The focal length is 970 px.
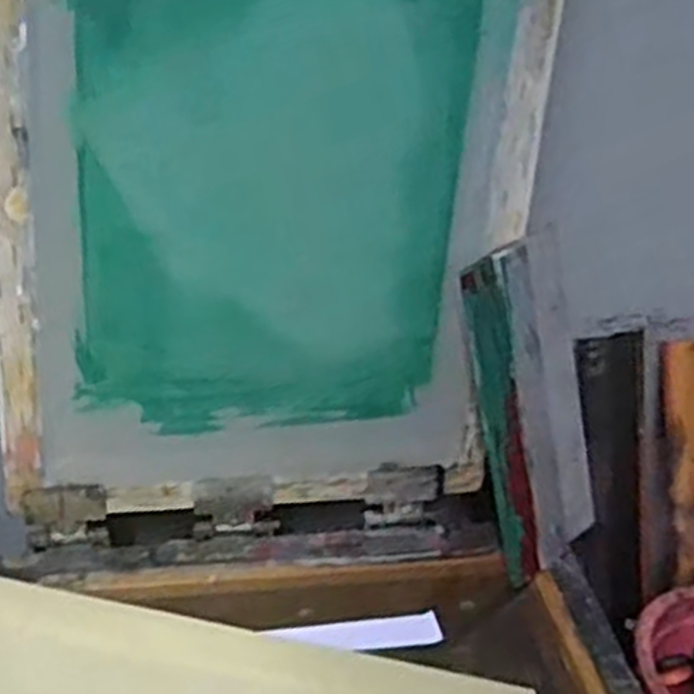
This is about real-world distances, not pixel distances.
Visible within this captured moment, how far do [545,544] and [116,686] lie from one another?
0.326 m

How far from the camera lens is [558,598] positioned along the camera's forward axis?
28.34 inches

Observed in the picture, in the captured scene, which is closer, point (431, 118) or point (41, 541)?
point (431, 118)

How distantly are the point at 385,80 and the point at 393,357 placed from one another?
0.191 meters

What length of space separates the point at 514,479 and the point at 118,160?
0.353 meters

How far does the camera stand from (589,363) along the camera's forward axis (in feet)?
2.796

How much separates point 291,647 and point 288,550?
95mm

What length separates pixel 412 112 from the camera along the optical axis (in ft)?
2.097

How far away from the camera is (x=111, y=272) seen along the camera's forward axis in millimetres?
631

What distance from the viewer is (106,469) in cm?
69.8

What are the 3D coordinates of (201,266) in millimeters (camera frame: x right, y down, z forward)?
(-97, -54, 644)

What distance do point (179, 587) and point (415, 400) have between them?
22.2cm

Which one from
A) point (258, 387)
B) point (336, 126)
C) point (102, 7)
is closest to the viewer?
point (102, 7)

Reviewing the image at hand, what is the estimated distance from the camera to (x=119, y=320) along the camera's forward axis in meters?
0.649

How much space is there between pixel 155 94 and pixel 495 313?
10.39 inches

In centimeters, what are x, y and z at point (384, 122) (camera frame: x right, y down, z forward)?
(2.4, -14.7, 63.9)

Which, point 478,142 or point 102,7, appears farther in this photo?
point 478,142

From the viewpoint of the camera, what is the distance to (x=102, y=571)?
0.705 meters

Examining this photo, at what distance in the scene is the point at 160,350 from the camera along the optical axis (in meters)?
0.665

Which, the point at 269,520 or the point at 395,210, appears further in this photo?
the point at 269,520

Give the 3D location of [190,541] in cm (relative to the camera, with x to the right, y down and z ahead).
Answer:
(-11.8, 14.6, 72.8)

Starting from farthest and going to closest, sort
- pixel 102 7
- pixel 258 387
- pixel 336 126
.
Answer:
pixel 258 387 > pixel 336 126 > pixel 102 7

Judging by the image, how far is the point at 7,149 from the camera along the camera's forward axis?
22.82 inches
